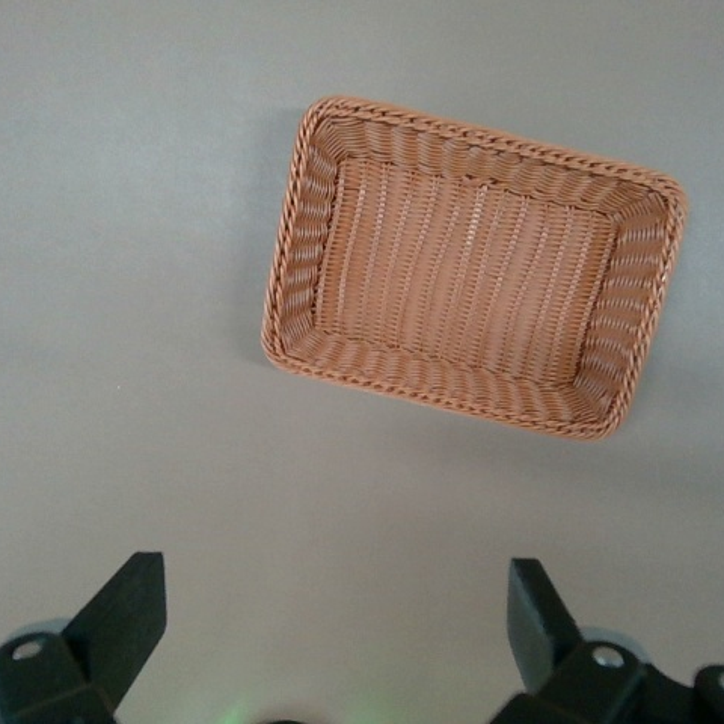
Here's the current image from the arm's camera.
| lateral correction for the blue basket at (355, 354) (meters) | blue basket not visible |
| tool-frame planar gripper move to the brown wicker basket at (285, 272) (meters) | 0.070 left, then 0.117 up |
